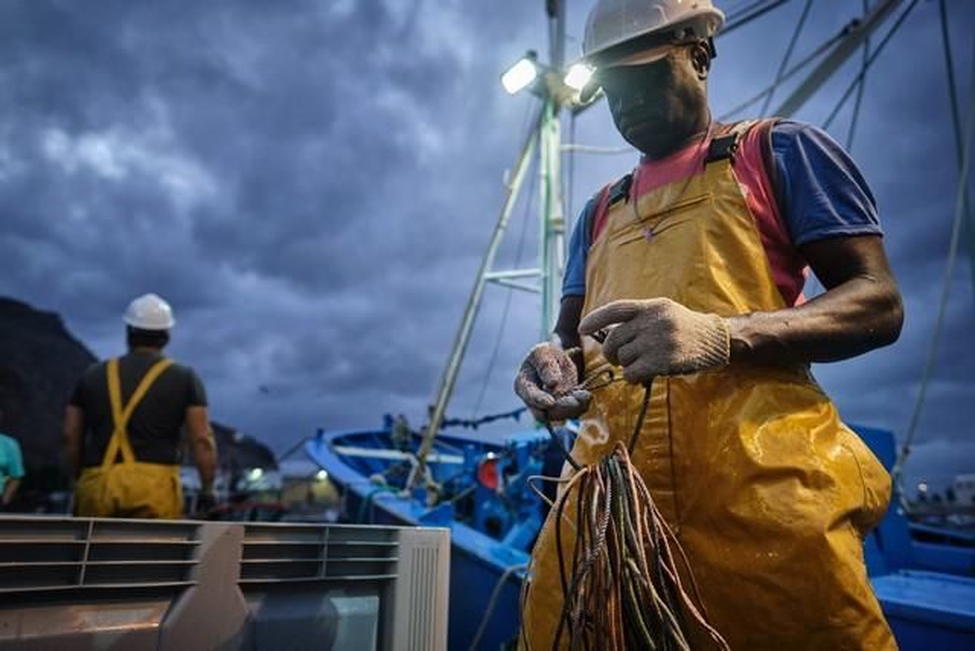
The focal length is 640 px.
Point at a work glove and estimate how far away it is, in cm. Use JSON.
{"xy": [658, 339], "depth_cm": 94.8}
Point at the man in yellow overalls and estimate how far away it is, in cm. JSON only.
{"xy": [137, 426], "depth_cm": 212.5}
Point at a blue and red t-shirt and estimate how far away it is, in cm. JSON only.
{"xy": [800, 194], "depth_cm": 107.3}
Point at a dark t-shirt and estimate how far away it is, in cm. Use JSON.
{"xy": [148, 412], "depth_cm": 213.9}
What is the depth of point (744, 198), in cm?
110.2
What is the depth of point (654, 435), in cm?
106.8
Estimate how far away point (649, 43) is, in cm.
121.7
